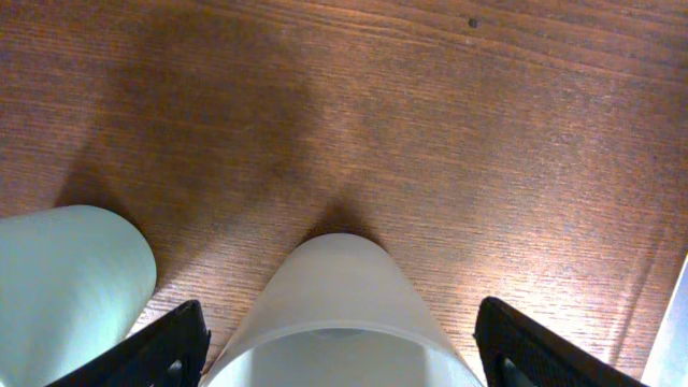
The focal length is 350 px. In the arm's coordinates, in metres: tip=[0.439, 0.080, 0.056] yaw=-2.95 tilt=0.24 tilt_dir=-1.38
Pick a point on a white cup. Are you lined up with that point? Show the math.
White cup: pixel (333, 320)
Going straight down, the gripper lands at: (342, 260)
Gap right in the image ≈ -0.001 m
Gap up in the image ≈ 0.009 m (as if seen from straight overhead; perspective puts the point's pixel below the landing spot)
Image right, in the arm's axes = (cos(yaw), sin(yaw)) = (cos(-2.95), sin(-2.95)) = (-0.982, -0.190)
Image up, in the arm's axes = (-sin(yaw), cos(yaw)) = (0.190, -0.982)
Move = gap right * image right + gap up * image up = -0.001 * (-0.982, -0.190) + 0.009 * (0.190, -0.982) = (0.003, -0.009) m
New position = tip + move = (0.439, 0.080) + (0.003, -0.009) = (0.442, 0.071) m
Distance to move = sqrt(0.003^2 + (-0.009)^2) = 0.009 m
Lined up (within 0.02 m)? 0.009 < 0.02, so yes
